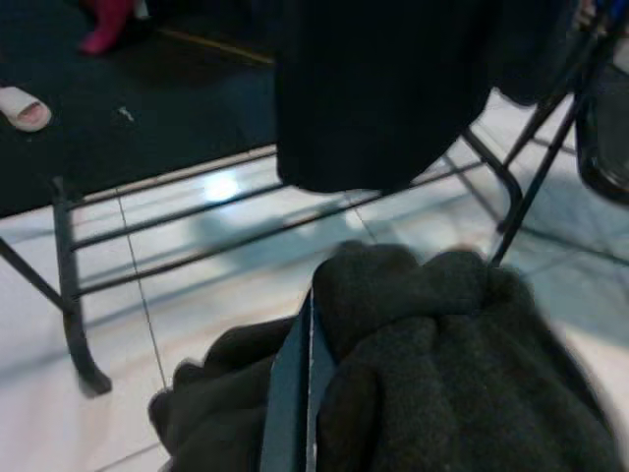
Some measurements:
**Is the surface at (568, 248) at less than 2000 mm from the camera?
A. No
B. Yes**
B

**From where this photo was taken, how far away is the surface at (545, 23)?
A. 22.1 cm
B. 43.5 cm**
B

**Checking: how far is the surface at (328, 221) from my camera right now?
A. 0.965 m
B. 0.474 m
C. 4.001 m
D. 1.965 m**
A

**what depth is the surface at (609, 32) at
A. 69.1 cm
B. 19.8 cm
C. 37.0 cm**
A

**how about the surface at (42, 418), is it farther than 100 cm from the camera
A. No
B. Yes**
A

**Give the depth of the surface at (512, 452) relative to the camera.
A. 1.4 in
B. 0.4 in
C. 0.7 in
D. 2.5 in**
D

